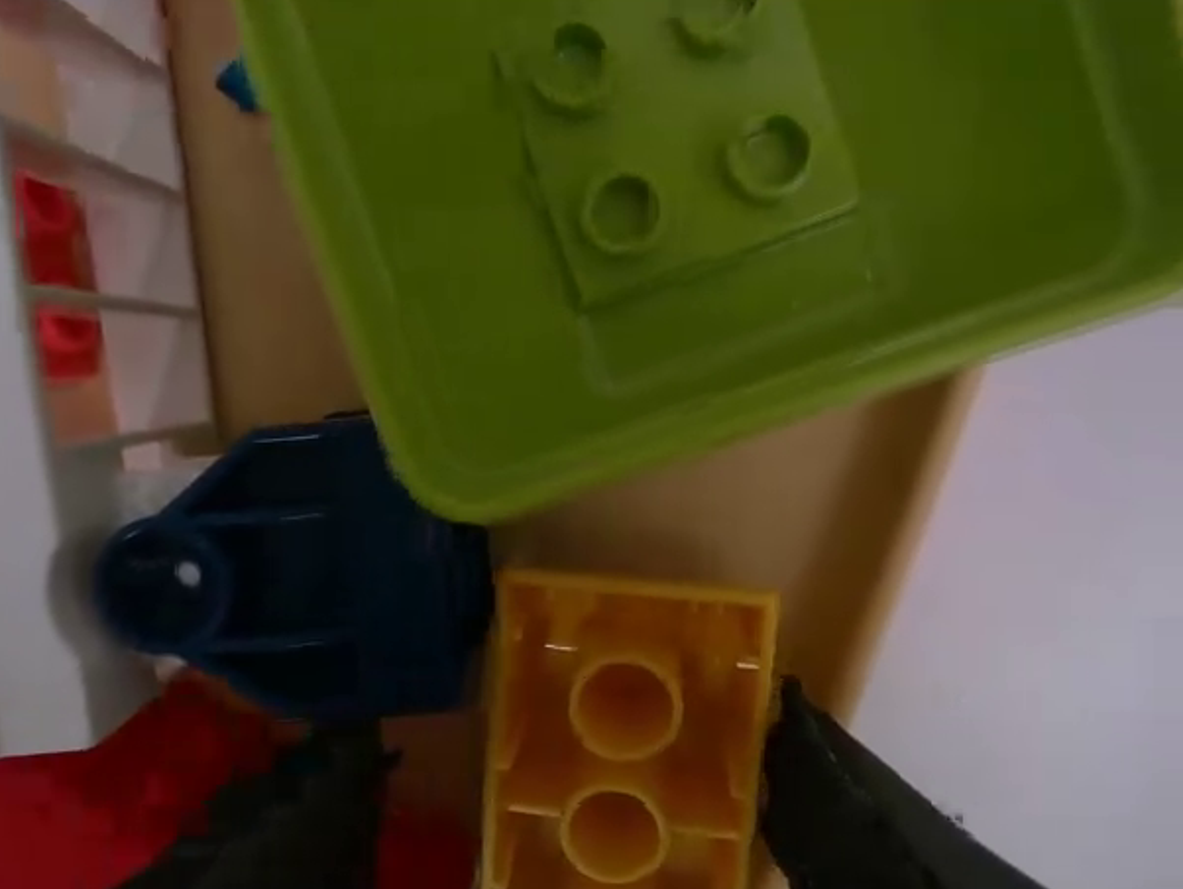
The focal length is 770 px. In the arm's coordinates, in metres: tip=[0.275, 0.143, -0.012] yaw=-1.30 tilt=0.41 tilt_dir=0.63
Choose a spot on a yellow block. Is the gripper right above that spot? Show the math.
Yellow block: at (621, 770)
Where the gripper would land: (574, 744)
Gap right in the picture ≈ 0.006 m
Gap up in the picture ≈ 0.000 m
Picture right, in the arm's axes = (cos(yaw), sin(yaw)) = (cos(-1.30), sin(-1.30)) = (0.267, -0.964)
Picture up, in the arm's axes = (-sin(yaw), cos(yaw)) = (0.964, 0.267)
Move = gap right × picture right + gap up × picture up = 0.006 × (0.267, -0.964) + 0.000 × (0.964, 0.267) = (0.002, -0.006) m
Goal = tip + move = (0.275, 0.143) + (0.002, -0.006) = (0.277, 0.137) m
Distance to move = √(0.002² + (-0.006)²) = 0.006 m
Lined up (within 0.02 m)? 0.006 < 0.02, so yes
